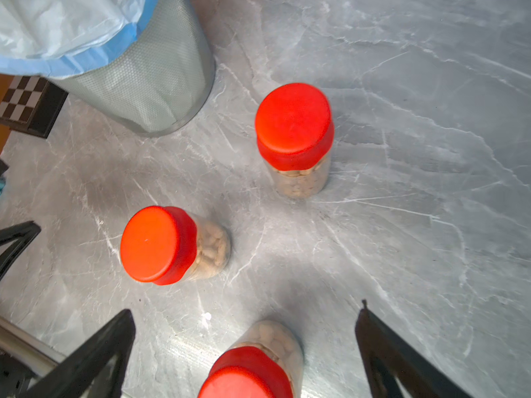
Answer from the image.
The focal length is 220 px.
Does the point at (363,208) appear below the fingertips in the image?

no

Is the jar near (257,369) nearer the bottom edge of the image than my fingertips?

yes

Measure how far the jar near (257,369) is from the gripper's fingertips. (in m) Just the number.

0.089

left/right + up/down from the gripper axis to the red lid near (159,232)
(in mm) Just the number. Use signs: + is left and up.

(+79, -33)

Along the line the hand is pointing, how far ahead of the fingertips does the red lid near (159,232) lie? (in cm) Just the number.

10.5

